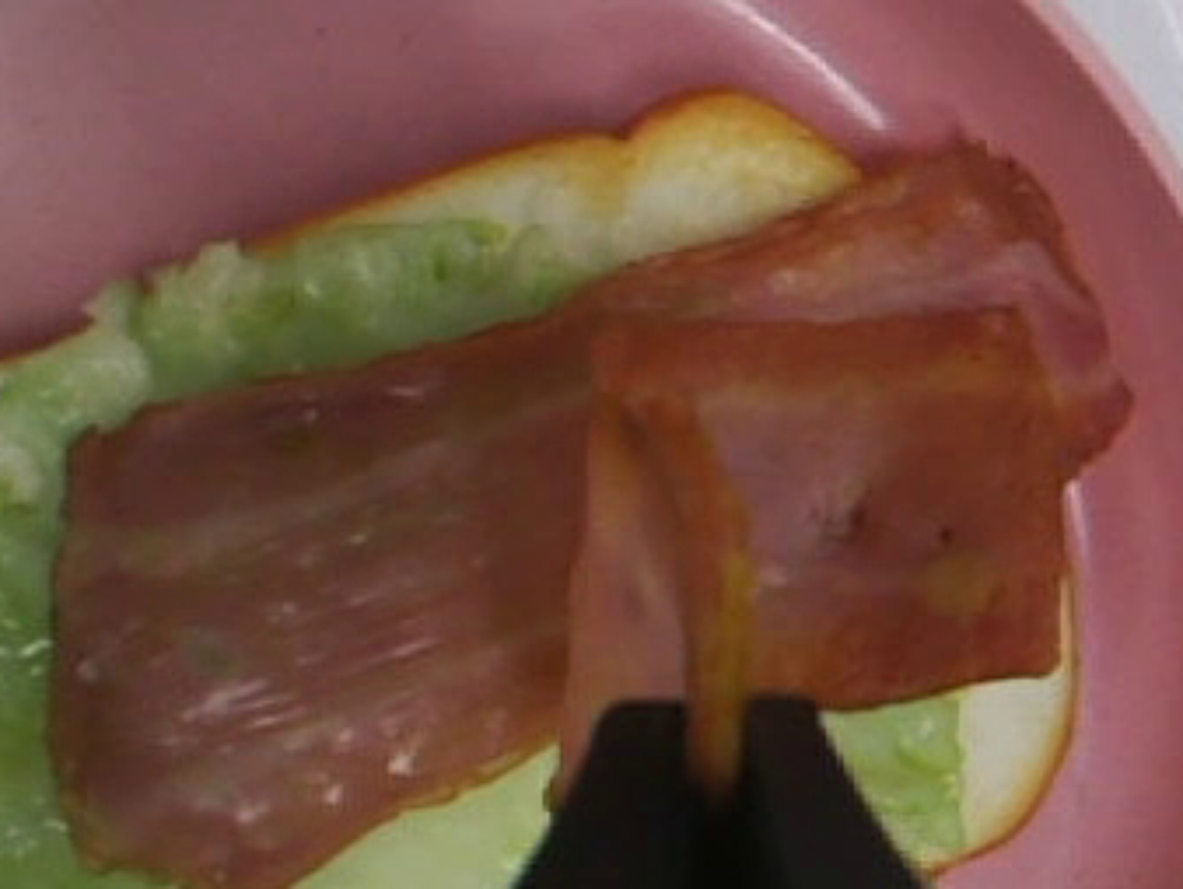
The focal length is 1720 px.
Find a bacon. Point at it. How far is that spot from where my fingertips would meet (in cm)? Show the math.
Where the fingertips would meet: pixel (695, 824), depth ≈ 12.1 cm
Bacon: pixel (327, 572), depth ≈ 17.0 cm
Forward = object depth − fingertip depth = 17.0 − 12.1 = 4.9 cm
Right of the fingertips ≈ -3.6 cm
Down from the fingertips ≈ -1.2 cm
Total distance = √(forward² + right² + down²) = √(4.9² + (-3.6)² + (-1.2)²) = 6.2 cm
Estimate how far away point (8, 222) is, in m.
0.191
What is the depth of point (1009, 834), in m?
0.204
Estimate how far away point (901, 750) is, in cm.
19.4
